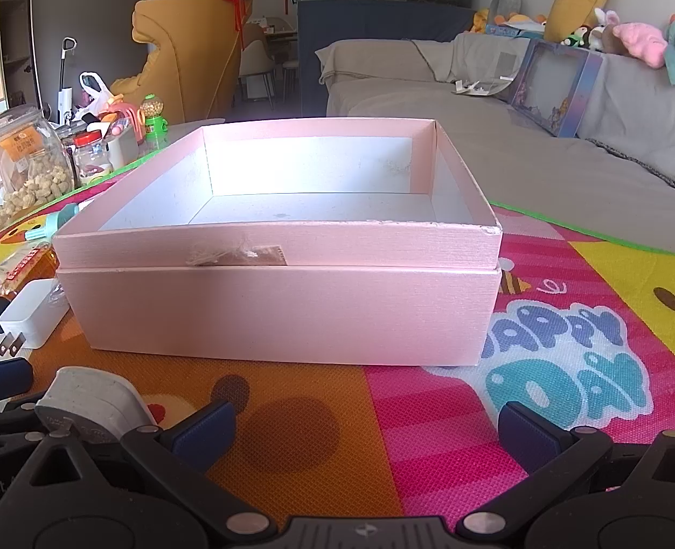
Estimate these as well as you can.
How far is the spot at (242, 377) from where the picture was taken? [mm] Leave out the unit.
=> 168
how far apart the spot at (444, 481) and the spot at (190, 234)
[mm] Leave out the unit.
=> 129
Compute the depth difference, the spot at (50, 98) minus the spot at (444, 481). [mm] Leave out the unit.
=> 2285
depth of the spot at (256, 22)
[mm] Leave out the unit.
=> 3211
